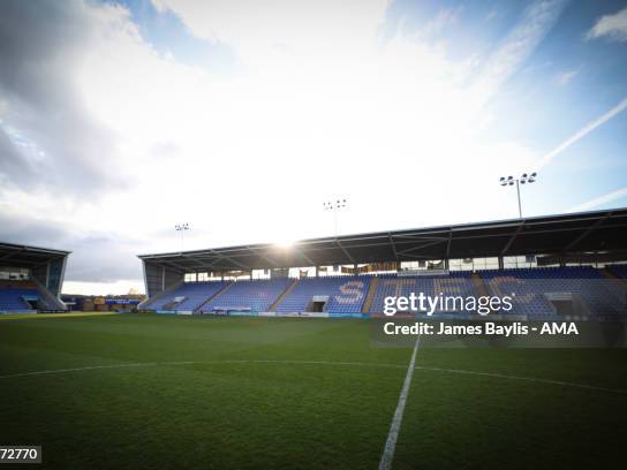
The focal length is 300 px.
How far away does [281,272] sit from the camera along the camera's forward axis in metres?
49.5

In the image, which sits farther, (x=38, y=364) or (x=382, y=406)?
(x=38, y=364)

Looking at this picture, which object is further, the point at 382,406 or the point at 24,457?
the point at 382,406

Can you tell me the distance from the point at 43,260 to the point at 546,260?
2996 inches

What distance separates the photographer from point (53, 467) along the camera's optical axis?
392 centimetres

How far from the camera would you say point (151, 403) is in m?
6.32

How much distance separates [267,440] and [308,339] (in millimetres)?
12787

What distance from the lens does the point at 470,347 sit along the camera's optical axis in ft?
46.7

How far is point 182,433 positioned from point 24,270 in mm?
68210

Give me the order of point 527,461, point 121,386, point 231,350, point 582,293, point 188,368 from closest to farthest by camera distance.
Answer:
point 527,461 → point 121,386 → point 188,368 → point 231,350 → point 582,293

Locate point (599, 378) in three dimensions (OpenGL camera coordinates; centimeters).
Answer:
(803, -405, -858)

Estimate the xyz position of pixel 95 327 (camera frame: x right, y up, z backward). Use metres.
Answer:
(-17.23, -7.36, -23.10)

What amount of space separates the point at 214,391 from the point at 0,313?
178 feet

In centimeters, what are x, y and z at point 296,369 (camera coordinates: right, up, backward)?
(-56, -438, -967)

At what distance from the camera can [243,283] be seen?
49925 mm

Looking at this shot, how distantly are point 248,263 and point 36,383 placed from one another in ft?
134

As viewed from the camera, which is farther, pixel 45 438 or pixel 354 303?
pixel 354 303

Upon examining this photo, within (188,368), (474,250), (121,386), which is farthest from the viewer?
(474,250)

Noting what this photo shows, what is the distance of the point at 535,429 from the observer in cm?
522

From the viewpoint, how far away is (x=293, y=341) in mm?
16183

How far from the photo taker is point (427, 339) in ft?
56.4

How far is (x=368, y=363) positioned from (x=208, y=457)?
742cm

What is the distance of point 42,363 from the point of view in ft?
33.2
